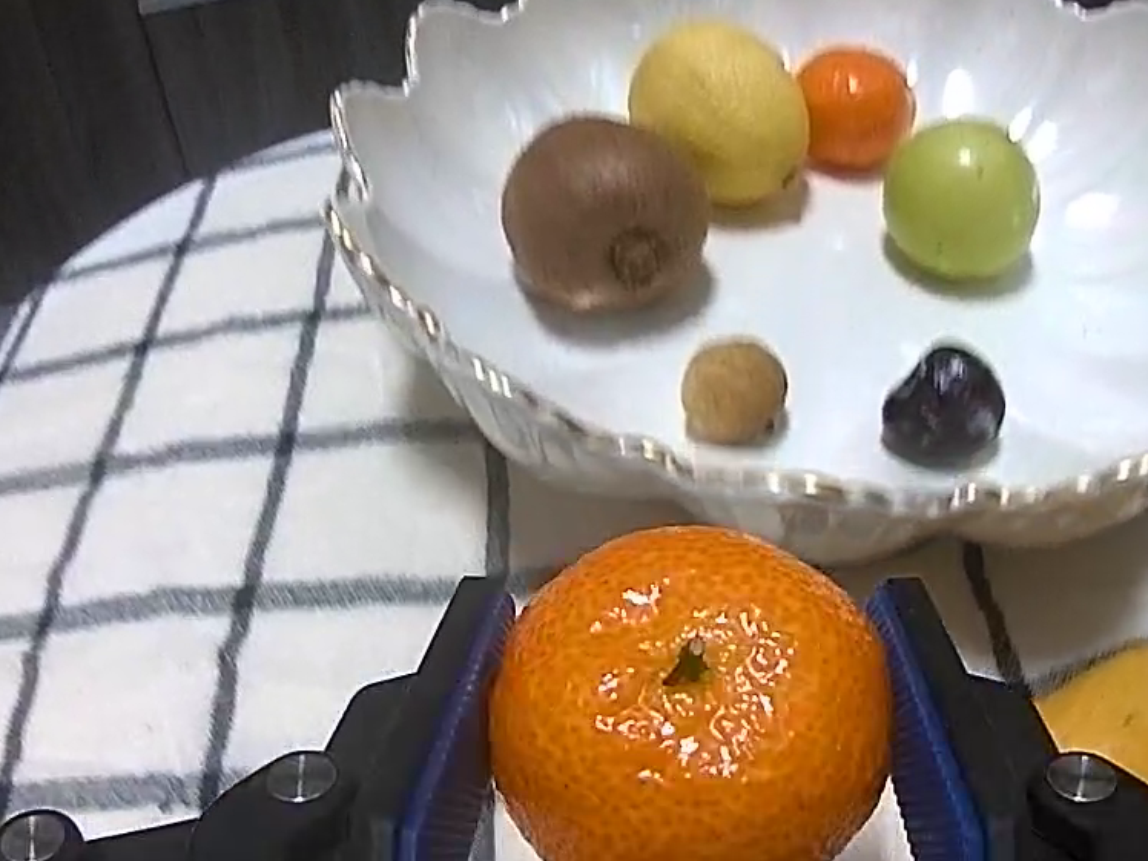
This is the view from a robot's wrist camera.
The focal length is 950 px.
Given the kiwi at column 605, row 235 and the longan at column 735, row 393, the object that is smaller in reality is the longan.
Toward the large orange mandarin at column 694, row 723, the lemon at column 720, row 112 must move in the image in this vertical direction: down.
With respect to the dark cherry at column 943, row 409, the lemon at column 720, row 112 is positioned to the left in the frame.
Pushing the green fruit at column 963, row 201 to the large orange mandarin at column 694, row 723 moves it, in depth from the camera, closer
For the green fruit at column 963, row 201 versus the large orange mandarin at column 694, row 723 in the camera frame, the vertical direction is up.
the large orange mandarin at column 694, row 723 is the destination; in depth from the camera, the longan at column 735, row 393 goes closer
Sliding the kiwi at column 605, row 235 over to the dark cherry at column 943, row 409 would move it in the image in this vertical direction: down.
